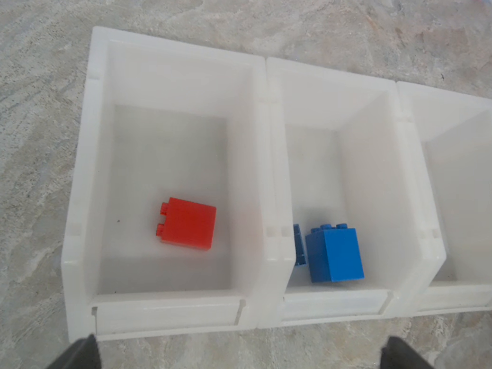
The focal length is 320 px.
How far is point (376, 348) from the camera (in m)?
0.282
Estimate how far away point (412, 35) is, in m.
0.435
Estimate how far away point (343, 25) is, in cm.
39.8
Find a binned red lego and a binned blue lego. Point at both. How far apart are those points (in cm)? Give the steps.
Binned red lego: pixel (188, 229), depth ≈ 24.7 cm
Binned blue lego: pixel (333, 250), depth ≈ 25.9 cm
Gap in the image plane ≈ 11.7 cm
Depth gap = 25.9 − 24.7 = 1.2 cm
Straight-line distance = √(gap in the image plane² + depth gap²) = √(11.7² + 1.2²) = 11.8 cm
